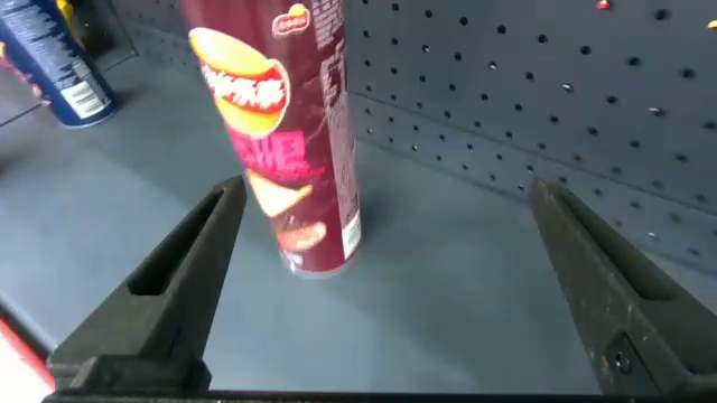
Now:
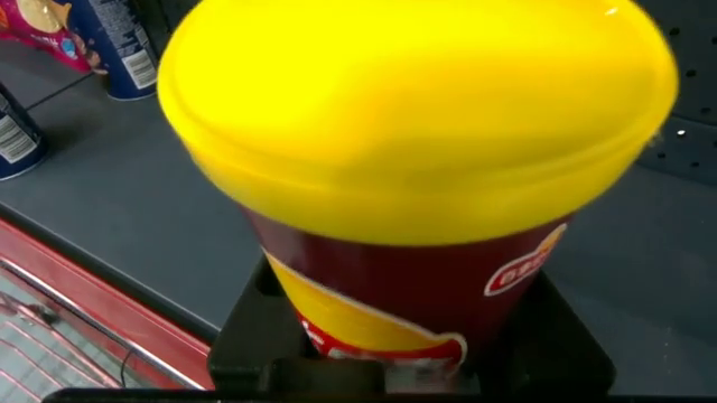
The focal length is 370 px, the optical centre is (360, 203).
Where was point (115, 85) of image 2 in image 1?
[60, 114]
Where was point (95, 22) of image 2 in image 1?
[29, 59]
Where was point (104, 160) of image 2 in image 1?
[35, 187]
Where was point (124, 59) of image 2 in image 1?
[64, 91]
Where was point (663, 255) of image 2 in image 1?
[551, 319]
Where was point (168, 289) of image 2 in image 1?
[46, 322]
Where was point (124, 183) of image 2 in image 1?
[45, 211]
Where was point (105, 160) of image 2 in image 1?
[36, 187]
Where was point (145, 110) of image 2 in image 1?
[87, 137]
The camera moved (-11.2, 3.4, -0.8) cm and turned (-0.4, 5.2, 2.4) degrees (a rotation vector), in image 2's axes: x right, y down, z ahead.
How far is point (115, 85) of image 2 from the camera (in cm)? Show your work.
Same point in image 1: (60, 114)
Lens distortion: small
Without the rotation = (60, 114) rotated by (0.4, -5.2, -2.4) degrees = (-5, 118)
Disparity in x = -5 - 115 = -120 px
Pixels from centre = -5 - 360 = -365 px
Depth = (focal length · move right - pixels from centre · move ahead) / disparity = (370 · (-11.2) - (-365) · (-0.8)) / (-120) = (-4144 - 292) / (-120) = -4436 / (-120) = 37.0 cm
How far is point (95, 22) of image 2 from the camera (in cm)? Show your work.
Same point in image 1: (29, 59)
Lens distortion: small
Without the rotation = (29, 59) rotated by (0.4, -5.2, -2.4) degrees = (-45, 58)
Disparity in x = -45 - 95 = -140 px
Pixels from centre = -45 - 360 = -405 px
Depth = (focal length · move right - pixels from centre · move ahead) / disparity = (370 · (-11.2) - (-405) · (-0.8)) / (-140) = (-4144 - 324) / (-140) = -4468 / (-140) = 31.9 cm
